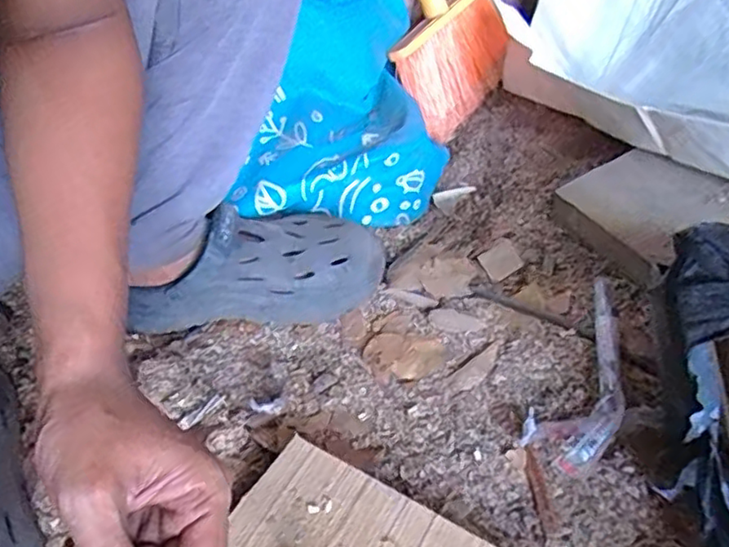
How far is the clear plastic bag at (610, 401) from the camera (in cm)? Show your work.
Opposite edges: (606, 279), (522, 446)
True size ≈ 15.1 cm
Size in the image = √((606 - 522)² + (446 - 279)²) = 187 px
Focal length ≈ 620 px
Distance = focal length · true size / size in the image = 620 · 15.1 / 187 = 50.1 cm
